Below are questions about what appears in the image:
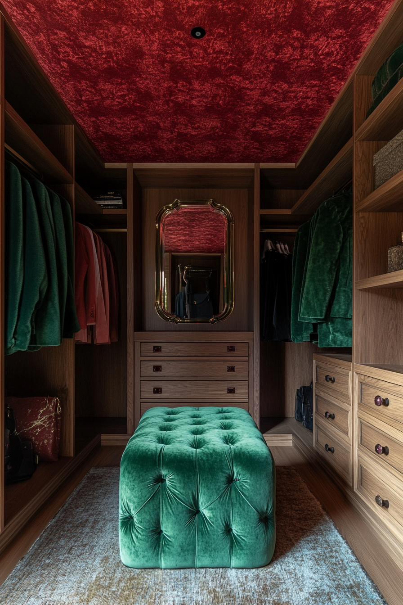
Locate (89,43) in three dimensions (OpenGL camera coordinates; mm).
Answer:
(-570, 1314, -1978)

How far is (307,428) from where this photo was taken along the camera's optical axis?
307cm

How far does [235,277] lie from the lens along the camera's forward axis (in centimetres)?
362

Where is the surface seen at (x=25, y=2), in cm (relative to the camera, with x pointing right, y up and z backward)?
(-78, 133, -173)

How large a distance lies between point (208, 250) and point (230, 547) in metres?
2.58

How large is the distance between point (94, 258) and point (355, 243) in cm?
183

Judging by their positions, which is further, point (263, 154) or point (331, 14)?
point (263, 154)

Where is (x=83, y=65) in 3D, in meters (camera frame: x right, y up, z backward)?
(-0.65, 1.31, -2.16)

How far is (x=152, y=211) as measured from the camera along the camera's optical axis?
3643mm

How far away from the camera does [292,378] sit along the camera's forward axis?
11.8ft

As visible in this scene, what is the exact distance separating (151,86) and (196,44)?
0.45 meters

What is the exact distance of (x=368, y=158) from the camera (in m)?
1.97

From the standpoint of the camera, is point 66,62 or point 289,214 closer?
point 66,62

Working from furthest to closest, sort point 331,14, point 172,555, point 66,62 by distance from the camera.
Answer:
point 66,62
point 331,14
point 172,555

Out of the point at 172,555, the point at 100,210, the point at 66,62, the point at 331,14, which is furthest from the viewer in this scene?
the point at 100,210

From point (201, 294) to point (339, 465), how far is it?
6.20 feet

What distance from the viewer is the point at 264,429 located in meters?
3.16

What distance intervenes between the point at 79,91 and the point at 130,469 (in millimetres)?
2194

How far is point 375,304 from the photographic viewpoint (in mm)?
1960

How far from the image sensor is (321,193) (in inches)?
111

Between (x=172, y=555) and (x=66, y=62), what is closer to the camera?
(x=172, y=555)

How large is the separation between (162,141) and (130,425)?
88.9 inches

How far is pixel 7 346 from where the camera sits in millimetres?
1711
